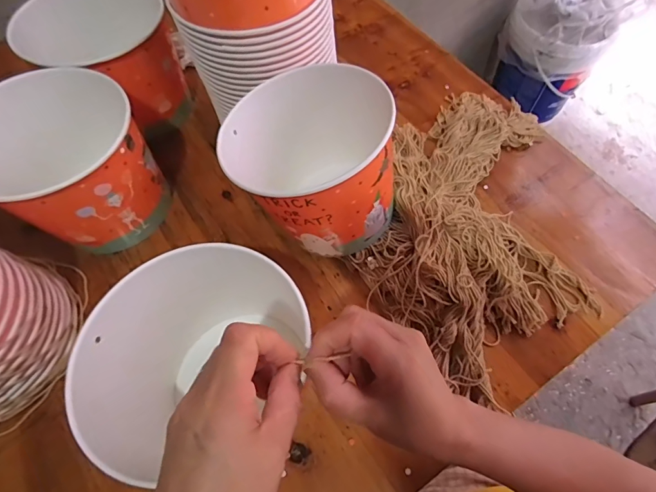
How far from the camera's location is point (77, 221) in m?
0.42

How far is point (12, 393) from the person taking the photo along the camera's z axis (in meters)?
0.40

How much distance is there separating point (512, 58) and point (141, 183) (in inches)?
46.04

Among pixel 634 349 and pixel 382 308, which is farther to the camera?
pixel 634 349

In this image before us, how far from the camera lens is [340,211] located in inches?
14.38

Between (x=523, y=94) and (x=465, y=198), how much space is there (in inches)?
40.95

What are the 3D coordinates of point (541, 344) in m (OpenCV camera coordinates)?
(0.222, 0.103, 0.392)

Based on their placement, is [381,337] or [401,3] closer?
[381,337]

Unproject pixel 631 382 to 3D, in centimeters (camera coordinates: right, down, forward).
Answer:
(80.1, 36.1, 97.3)

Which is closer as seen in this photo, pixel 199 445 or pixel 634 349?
pixel 199 445

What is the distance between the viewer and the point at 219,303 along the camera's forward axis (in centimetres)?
39.4

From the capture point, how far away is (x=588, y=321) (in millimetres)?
392

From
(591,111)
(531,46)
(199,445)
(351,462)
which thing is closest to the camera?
(199,445)

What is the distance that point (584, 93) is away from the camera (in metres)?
1.41

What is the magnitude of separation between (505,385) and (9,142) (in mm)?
567

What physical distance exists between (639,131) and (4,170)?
1715 mm

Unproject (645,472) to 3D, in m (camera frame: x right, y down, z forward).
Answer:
(0.265, 0.189, 0.307)

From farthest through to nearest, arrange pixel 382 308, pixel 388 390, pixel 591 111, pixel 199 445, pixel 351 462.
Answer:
pixel 591 111, pixel 382 308, pixel 351 462, pixel 388 390, pixel 199 445

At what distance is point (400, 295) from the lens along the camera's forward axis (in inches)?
16.09

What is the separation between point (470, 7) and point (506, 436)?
125.8 cm

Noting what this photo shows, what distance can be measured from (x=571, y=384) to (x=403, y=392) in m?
0.99

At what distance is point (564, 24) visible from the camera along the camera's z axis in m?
1.03

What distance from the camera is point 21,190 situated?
467 millimetres
